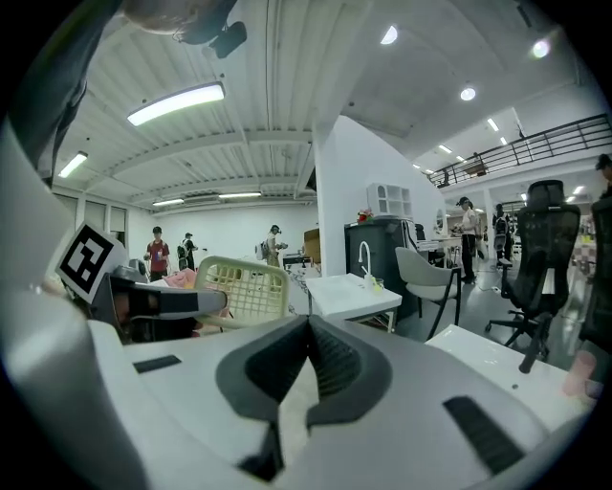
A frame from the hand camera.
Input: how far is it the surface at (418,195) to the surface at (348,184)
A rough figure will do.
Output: I'd say 7 ft.
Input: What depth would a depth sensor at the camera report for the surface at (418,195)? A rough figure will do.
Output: It's about 10 ft away.
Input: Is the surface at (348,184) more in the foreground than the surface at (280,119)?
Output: No
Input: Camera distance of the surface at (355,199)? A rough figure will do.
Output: Its depth is about 9 ft.
